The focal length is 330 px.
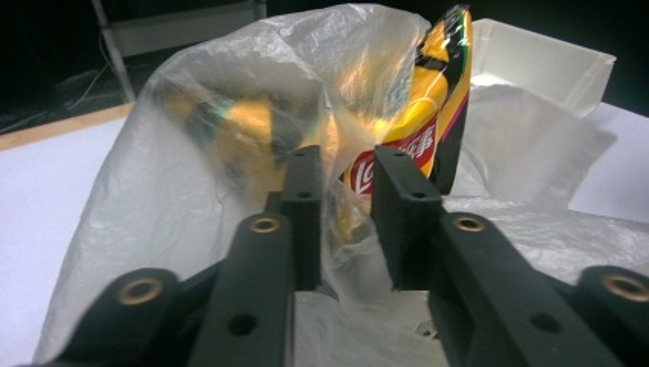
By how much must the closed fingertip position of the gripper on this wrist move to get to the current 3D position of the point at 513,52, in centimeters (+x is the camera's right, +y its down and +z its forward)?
(28.4, -20.6, 40.2)

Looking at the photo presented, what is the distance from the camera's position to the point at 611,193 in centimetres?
36.5

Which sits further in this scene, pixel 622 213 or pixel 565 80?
pixel 565 80

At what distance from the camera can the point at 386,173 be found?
0.309 ft

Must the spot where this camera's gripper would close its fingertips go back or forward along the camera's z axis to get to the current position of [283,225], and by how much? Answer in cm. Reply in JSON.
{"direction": "back", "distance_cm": 3.6}

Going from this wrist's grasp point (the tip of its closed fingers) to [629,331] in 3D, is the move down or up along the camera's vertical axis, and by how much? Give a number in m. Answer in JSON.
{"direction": "down", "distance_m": 0.021}

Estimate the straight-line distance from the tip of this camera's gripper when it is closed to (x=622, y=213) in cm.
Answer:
37.7

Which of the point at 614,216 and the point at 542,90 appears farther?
the point at 542,90

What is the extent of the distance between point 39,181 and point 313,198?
36.7 cm

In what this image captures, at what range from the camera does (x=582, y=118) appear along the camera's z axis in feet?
1.494

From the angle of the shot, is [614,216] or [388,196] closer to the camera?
[388,196]

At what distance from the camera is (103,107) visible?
158.0 cm

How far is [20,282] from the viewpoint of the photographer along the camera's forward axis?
243mm

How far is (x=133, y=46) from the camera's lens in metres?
1.476

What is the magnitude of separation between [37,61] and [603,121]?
170.9cm

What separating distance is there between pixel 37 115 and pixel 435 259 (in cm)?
191.0

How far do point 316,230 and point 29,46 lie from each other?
1625 millimetres

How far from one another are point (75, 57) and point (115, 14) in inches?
16.22

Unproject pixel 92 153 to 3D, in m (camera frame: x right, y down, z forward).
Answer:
(-0.253, -0.033, 0.360)

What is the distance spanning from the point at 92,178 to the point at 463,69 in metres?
0.348

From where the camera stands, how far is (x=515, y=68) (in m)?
0.518

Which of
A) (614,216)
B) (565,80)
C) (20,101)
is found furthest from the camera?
(20,101)

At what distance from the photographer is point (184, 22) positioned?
1.531 metres

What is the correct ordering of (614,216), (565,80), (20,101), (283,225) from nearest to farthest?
(283,225) < (614,216) < (565,80) < (20,101)

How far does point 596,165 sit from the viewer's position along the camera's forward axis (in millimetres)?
401

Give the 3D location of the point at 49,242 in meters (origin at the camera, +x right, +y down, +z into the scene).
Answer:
(-0.226, 0.048, 0.271)

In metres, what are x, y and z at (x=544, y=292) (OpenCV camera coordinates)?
(0.036, 0.018, 0.055)
